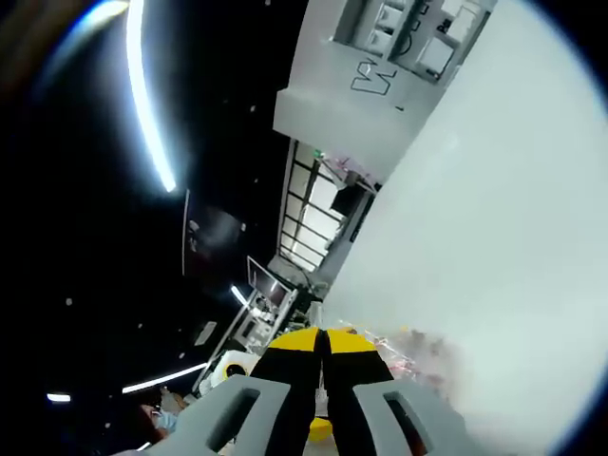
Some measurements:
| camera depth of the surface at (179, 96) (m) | 1.422 |
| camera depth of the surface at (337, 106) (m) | 2.366 |
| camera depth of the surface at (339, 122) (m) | 2.496 |
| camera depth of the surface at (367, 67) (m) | 1.848 |
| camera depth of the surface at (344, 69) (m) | 1.977 |
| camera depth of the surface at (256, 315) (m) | 5.834 |
